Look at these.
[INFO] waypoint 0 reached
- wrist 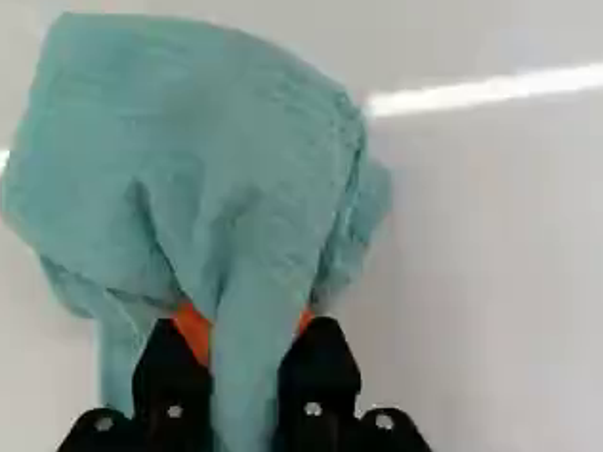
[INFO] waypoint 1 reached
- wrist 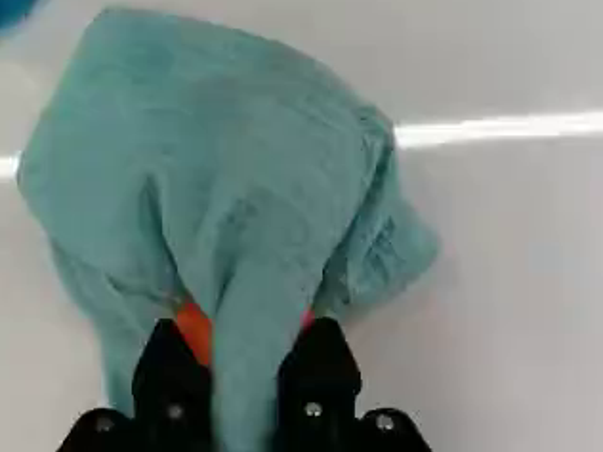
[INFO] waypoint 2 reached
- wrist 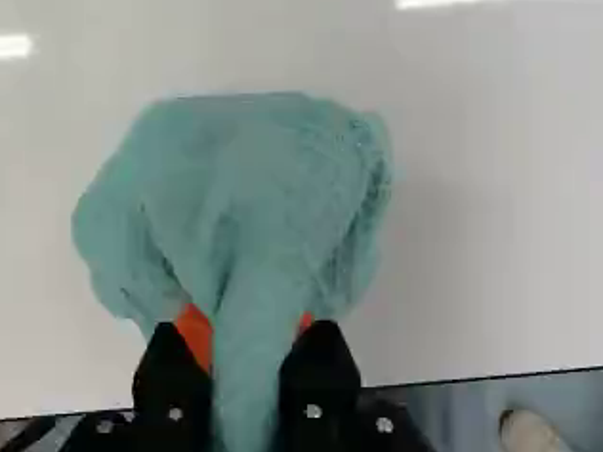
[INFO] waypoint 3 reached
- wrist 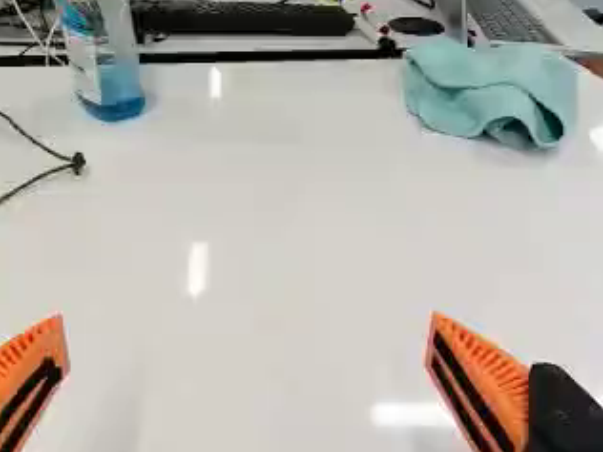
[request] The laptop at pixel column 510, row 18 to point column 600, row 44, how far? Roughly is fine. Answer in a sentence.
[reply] I get 14 centimetres.
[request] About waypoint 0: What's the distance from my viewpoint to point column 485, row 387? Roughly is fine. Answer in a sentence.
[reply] Point column 485, row 387 sits about 21 centimetres away.
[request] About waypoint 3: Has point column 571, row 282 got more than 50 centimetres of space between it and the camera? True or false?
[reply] false
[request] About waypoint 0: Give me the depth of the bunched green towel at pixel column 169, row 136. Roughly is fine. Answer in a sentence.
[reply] It's about 15 centimetres away.
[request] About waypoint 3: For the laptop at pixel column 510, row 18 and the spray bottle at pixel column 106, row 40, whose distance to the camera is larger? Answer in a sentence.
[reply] It's the laptop.
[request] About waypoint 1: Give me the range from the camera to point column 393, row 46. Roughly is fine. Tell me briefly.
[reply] 24 centimetres from the camera.
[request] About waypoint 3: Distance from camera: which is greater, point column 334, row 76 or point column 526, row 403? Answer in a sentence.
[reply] That would be point column 334, row 76.
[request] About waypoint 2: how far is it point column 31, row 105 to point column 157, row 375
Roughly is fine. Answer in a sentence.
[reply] It's about 25 centimetres.
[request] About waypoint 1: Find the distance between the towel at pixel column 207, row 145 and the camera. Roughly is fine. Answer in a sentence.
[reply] It's about 15 centimetres away.
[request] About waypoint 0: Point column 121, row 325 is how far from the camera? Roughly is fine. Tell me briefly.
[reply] Roughly 16 centimetres from the viewpoint.
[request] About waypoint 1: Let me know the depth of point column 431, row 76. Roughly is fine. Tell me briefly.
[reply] Close to 24 centimetres.
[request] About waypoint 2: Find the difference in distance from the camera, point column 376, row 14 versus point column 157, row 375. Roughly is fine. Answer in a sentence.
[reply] Depth difference is 19 centimetres.
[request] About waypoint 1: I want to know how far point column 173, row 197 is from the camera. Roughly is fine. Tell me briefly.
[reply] Depth: 14 centimetres.
